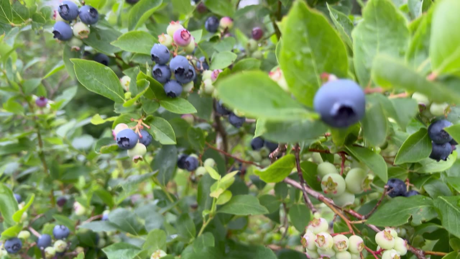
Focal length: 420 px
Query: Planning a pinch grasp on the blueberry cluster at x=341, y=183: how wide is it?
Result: 2.5 cm
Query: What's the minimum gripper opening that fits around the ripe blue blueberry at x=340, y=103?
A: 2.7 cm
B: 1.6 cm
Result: B: 1.6 cm
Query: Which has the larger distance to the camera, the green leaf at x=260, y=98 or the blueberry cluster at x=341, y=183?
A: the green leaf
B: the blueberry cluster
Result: B: the blueberry cluster
